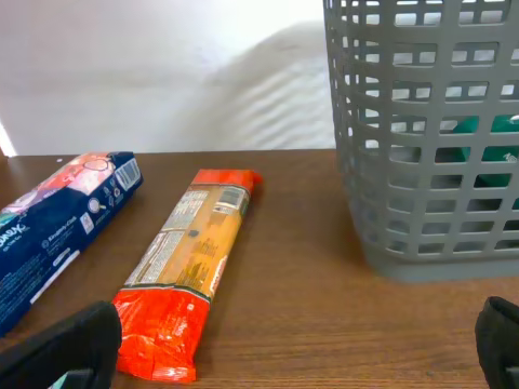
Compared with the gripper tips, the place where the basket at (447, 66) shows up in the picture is higher.
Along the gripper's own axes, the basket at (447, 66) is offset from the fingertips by 82 mm right, 50 mm up and 145 mm forward.
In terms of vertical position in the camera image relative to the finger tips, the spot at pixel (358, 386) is further down.
